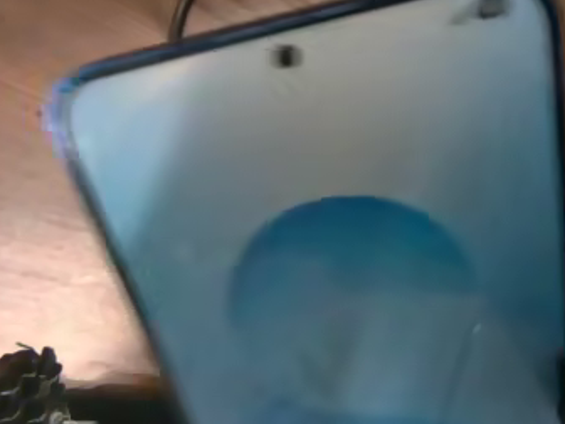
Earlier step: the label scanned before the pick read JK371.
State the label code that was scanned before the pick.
The label scanned before the pick read JK371.

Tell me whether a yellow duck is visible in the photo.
No, there is no yellow duck in the photo.

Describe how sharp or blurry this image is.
The image is blurry overall, with soft edges and little fine detail.

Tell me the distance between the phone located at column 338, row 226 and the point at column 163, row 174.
3.0 cm

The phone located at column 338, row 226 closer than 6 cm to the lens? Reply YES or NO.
NO

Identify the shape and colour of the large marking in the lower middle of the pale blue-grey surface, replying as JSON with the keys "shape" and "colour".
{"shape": "round", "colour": "blue"}

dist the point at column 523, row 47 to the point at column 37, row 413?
9.9 cm

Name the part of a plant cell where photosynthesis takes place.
Photosynthesis takes place in the chloroplasts.

